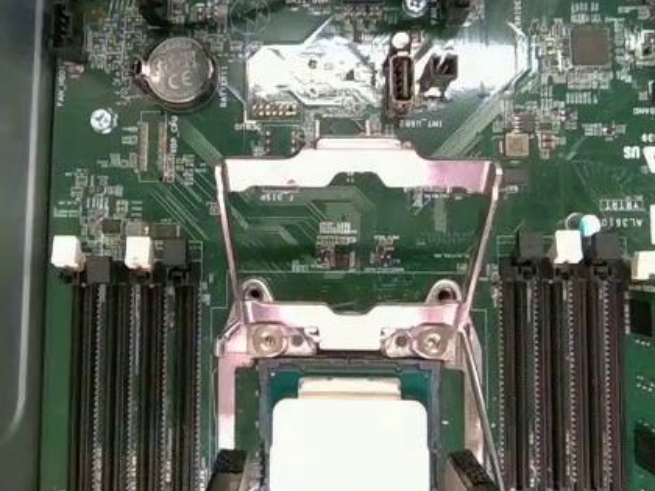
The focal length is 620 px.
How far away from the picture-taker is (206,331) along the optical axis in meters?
0.181

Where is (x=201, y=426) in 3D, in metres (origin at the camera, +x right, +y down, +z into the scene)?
(-0.036, 0.052, 0.180)

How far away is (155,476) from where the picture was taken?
0.588 ft

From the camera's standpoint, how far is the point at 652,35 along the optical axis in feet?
0.600

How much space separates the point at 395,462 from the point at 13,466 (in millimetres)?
106

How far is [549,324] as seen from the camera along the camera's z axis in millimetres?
178

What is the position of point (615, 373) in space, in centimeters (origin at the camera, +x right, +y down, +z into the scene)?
(8.0, 3.5, 17.6)

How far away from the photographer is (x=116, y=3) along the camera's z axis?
184 mm

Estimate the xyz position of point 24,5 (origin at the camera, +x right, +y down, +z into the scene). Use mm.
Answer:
(-88, -69, 170)

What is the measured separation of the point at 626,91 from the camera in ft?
0.599

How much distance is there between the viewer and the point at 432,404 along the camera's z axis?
0.177 metres

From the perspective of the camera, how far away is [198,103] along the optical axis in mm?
181

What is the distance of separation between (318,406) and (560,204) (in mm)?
91

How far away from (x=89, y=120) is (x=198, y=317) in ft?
0.225

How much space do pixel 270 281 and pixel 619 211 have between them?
10.4cm

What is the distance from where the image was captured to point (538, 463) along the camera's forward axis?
0.583ft

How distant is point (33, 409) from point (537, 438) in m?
0.145
